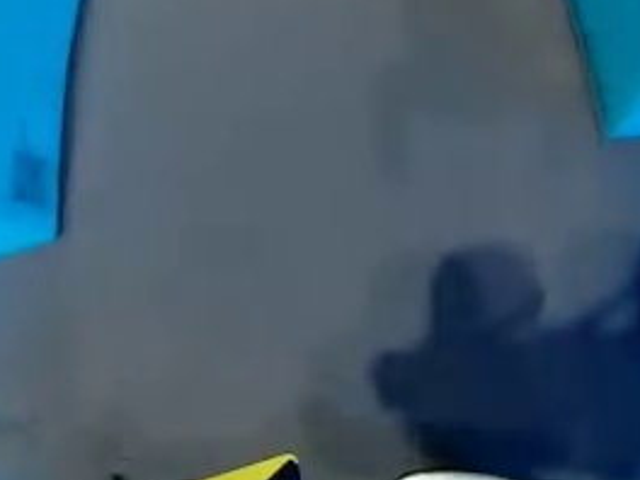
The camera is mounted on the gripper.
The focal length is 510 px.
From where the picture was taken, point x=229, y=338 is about 33 centimetres away.
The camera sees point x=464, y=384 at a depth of 29 centimetres.
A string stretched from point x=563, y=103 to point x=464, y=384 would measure 20 centimetres.
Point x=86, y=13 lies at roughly 40 centimetres from the camera.
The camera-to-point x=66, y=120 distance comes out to 38 centimetres.
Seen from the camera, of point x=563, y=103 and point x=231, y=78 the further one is point x=231, y=78.
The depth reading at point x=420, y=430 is 30 centimetres.
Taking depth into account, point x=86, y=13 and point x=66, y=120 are 10 centimetres apart.
